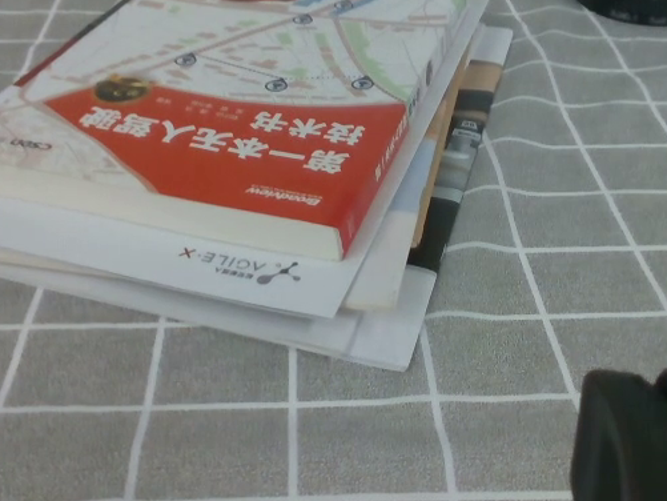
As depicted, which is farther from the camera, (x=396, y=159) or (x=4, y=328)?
(x=396, y=159)

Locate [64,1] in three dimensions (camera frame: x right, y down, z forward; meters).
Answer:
(-0.171, -0.158, 0.520)

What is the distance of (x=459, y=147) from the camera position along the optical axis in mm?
391

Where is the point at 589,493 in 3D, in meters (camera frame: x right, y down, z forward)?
(0.034, 0.032, 0.108)

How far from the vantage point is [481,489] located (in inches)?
9.79

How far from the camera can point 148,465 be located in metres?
0.254

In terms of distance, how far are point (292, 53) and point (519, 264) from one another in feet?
0.522

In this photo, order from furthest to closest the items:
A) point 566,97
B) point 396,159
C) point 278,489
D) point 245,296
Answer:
point 566,97, point 396,159, point 245,296, point 278,489

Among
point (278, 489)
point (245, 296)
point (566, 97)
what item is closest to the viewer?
point (278, 489)

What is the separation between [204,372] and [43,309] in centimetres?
7.1

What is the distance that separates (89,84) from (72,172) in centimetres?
7.3

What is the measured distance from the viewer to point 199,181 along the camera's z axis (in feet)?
1.038

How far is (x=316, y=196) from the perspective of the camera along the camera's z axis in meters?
0.310

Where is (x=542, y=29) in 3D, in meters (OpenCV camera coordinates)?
(0.127, -0.134, 0.493)

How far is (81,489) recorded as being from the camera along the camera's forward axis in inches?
9.74

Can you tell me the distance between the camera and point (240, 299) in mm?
289

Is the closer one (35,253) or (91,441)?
(91,441)

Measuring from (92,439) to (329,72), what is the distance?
0.677ft

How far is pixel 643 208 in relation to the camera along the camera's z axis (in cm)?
36.0

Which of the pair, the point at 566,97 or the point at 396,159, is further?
the point at 566,97

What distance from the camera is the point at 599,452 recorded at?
0.103 metres

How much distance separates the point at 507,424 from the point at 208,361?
10.6 centimetres

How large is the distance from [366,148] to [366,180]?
23mm
